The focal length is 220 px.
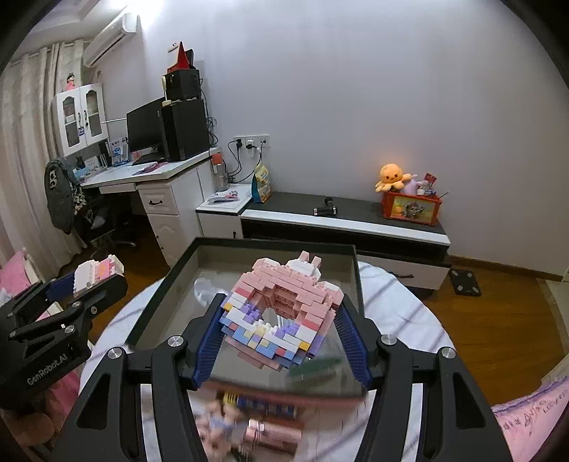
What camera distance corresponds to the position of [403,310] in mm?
284

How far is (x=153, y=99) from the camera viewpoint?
1.273 m

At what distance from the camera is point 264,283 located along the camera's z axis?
102 mm

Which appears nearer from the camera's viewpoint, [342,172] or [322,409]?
[322,409]

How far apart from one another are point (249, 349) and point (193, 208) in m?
1.297

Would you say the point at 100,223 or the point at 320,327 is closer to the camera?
the point at 320,327

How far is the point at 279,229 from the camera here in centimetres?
120.2

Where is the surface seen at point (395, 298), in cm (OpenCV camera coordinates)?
(18.1, 8.6, 30.4)

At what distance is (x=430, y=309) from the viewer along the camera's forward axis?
1.039 meters

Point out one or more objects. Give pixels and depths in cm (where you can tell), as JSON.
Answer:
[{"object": "pink-purple brick model", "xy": [285, 313]}, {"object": "worktop", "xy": [398, 306], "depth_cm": 29.2}, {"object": "box", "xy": [167, 284], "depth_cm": 29.7}]

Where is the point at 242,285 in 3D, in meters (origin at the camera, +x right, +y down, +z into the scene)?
(-0.018, 0.020, 0.103)

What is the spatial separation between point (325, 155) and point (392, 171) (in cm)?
41.8

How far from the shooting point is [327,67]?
2.990 feet

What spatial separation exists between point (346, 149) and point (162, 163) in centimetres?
116.2

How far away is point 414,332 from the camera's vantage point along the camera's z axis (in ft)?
0.821

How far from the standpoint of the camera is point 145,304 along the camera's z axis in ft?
1.054

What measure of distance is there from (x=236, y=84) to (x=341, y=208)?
1028 mm
